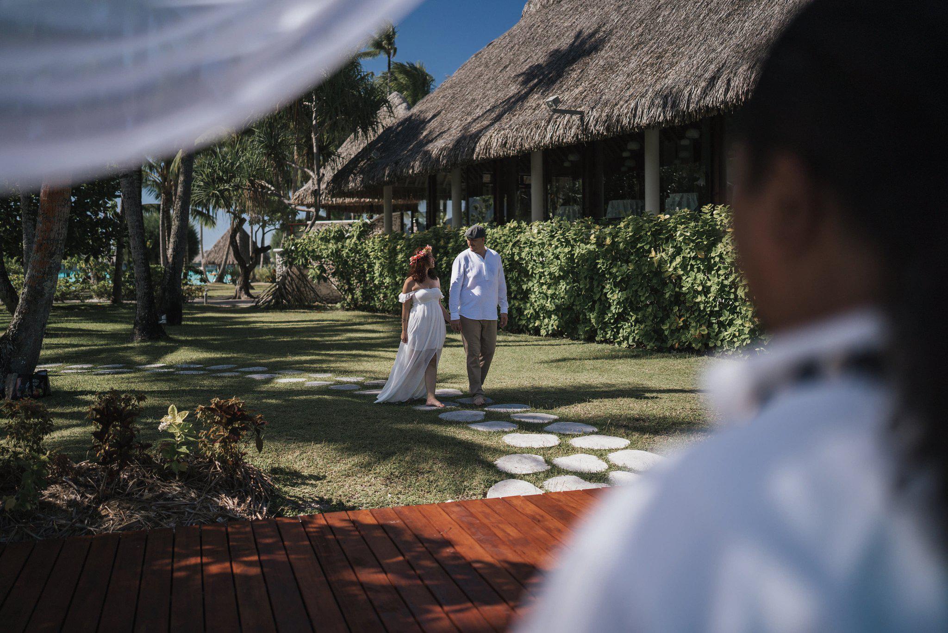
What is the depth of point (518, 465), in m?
4.902
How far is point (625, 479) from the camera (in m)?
4.547
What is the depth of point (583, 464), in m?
4.879
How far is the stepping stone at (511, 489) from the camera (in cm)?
438.3
